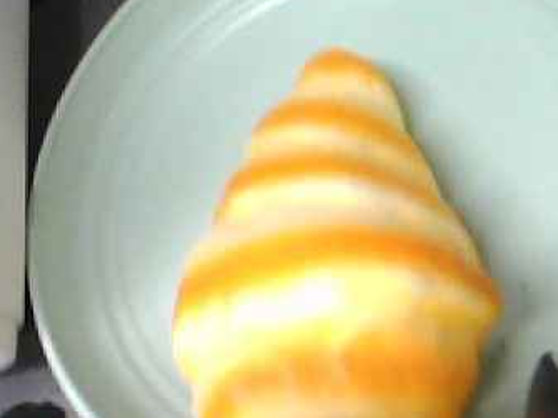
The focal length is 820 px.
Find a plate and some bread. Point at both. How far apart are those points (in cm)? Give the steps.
Plate: at (523, 52), depth ≈ 24.8 cm
Bread: at (338, 305), depth ≈ 18.0 cm
Offset across the image ≈ 9.3 cm
Depth offset = 24.8 - 18.0 = 6.8 cm
Straight-line distance = √(offset across the image² + depth offset²) = √(9.3² + 6.8²) = 11.5 cm
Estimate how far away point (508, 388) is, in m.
0.208
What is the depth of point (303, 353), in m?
0.181
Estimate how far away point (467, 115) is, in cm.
25.2
